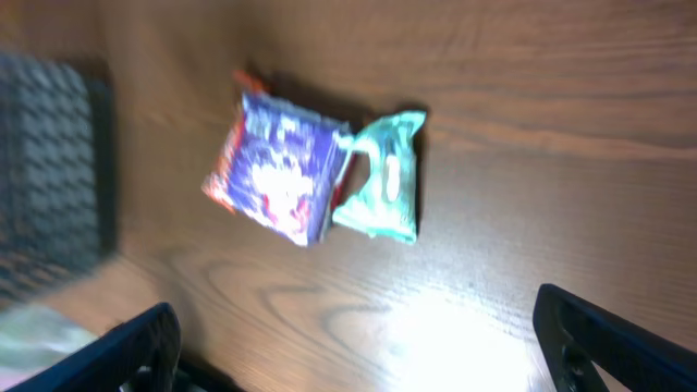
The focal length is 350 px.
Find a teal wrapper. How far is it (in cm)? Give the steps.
Position in the image: (378, 211)
Edge pixels: (373, 235), (382, 118)
Apparent size = √((382 - 373)² + (235 - 118)²) = 117 px
Actual size ≈ 11.1 cm
Distance from the camera = focal length × actual size / apparent size = 350 × 11.1 / 117 = 33.2 cm
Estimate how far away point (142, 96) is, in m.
0.539
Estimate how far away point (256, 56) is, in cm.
42.3
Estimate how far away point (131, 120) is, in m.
0.561
